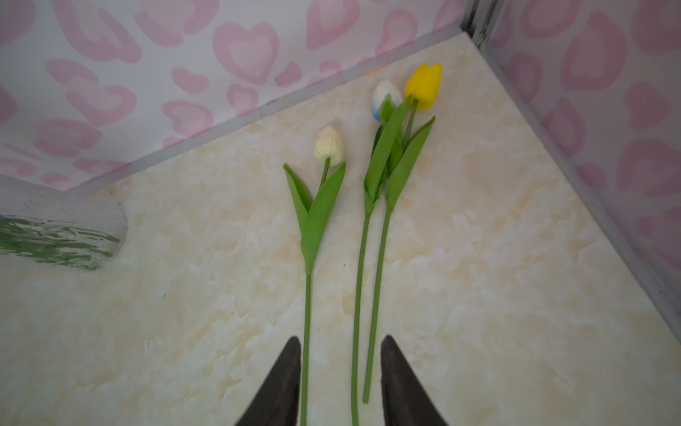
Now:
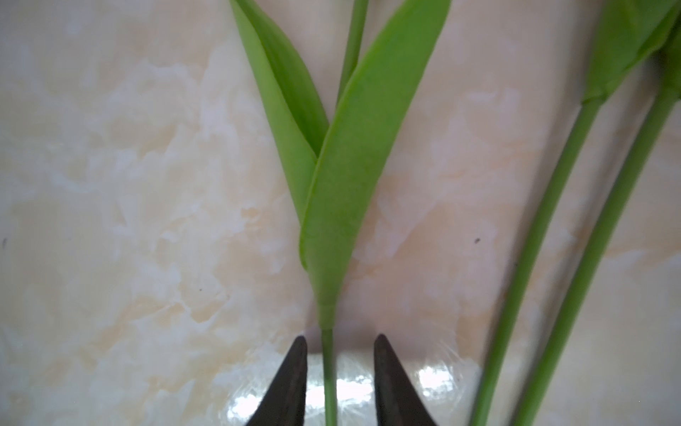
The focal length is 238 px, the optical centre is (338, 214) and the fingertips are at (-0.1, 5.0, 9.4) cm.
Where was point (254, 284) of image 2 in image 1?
[263, 296]
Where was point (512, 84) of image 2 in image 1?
[347, 212]
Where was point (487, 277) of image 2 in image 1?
[350, 279]
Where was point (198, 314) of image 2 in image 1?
[241, 314]
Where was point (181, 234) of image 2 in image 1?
[236, 280]
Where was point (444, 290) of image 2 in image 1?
[335, 287]
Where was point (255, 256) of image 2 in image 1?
[264, 285]
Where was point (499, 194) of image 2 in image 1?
[349, 248]
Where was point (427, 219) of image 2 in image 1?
[327, 259]
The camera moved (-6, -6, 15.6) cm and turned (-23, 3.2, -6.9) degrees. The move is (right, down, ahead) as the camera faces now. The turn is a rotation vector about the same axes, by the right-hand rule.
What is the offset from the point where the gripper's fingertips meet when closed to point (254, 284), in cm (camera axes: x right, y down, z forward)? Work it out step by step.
In image 1: (263, 296)
Lens distortion: small
With the camera's turn undone = (263, 296) rotated by (23, -3.2, 6.9) degrees = (248, 188)
Disparity in y = 188 - 284 = -96 px
Pixels from centre = 188 - 214 = -26 px
Depth = (focal length * move down - pixels from centre * move ahead) / disparity = (238 * (-6) - (-26) * 15.6) / (-96) = (-1428 - (-405.6)) / (-96) = -1022.4 / (-96) = 10.7 cm
Right of the camera: about -3.7 cm
Down from the camera: about 2.9 cm
Offset = (right, down, depth) - fingertips = (-3.7, 2.9, 10.7) - (-0.1, 5.0, 9.4) = (-3.6, -2.1, 1.3) cm
Would the fingertips close on that exact spot? no
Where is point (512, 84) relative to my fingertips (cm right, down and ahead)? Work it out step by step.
In image 1: (347, 212)
Lens distortion: small
With the camera's turn undone = (347, 212) rotated by (23, -3.2, 6.9) degrees = (340, 111)
Disparity in x = 340 - 512 = -172 px
Pixels from centre = 340 - 338 = 2 px
Depth = (focal length * move right - pixels from centre * move ahead) / disparity = (238 * (-6) - 2 * 15.6) / (-172) = (-1428 - 31.2) / (-172) = -1459.2 / (-172) = 8.5 cm
Right of the camera: about 6.2 cm
Down from the camera: about -4.3 cm
Offset = (right, down, depth) - fingertips = (6.2, -4.3, 8.5) - (-0.1, 5.0, 9.4) = (6.3, -9.3, -0.9) cm
Would the fingertips close on that exact spot? no
